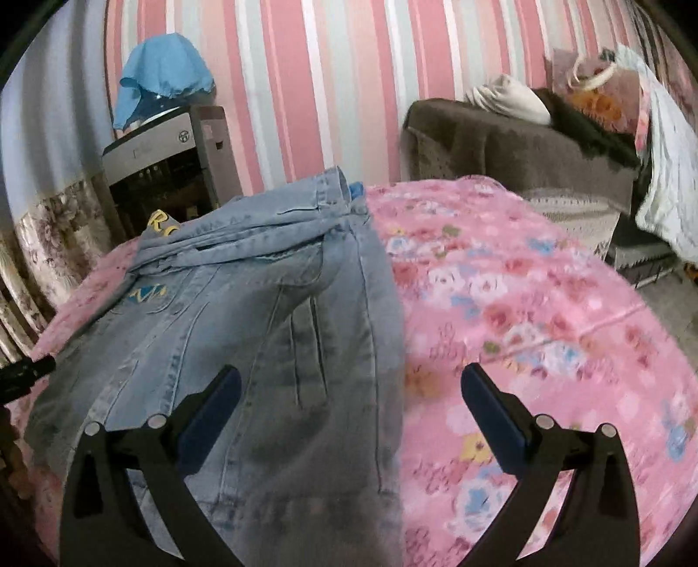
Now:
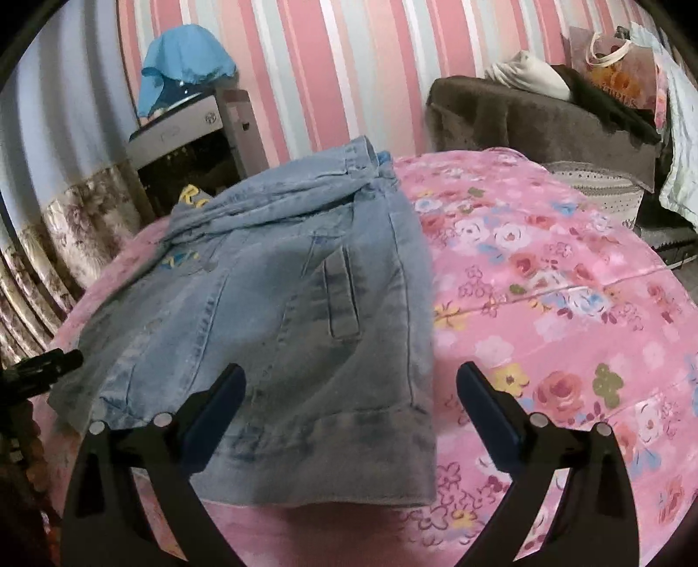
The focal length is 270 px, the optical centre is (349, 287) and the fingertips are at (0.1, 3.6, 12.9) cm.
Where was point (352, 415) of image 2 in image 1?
[322, 500]
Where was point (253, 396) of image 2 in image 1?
[224, 465]
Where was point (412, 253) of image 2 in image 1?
[383, 310]
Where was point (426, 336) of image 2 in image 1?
[396, 414]
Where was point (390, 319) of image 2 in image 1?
[358, 395]
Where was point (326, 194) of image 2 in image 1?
[295, 235]
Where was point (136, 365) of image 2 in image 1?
[108, 417]
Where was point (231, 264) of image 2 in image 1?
[198, 308]
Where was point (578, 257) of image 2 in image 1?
[555, 307]
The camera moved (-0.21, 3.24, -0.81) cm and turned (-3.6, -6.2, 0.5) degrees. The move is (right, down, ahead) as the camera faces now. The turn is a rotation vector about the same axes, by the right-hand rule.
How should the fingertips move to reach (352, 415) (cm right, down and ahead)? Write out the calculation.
In image 1: (322, 500)
Lens distortion: too large to triangulate
Depth by eye ≈ 11.0 cm
Right of the camera ≈ 0.1 cm
Down from the camera ≈ 5.7 cm
From the fingertips = (right, down, depth) − fingertips = (0.1, 5.7, 11.0) − (0.1, 3.6, 12.9) = (0.0, 2.1, -1.9) cm
Is that point where the fingertips would close? maybe
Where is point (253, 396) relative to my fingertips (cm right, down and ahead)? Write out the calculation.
In image 1: (224, 465)
Lens distortion: too large to triangulate
Depth by eye ≈ 14.8 cm
Right of the camera ≈ -5.9 cm
Down from the camera ≈ 6.7 cm
From the fingertips = (right, down, depth) − fingertips = (-5.9, 6.7, 14.8) − (0.1, 3.6, 12.9) = (-6.0, 3.1, 1.9) cm
Is that point where the fingertips would close? no
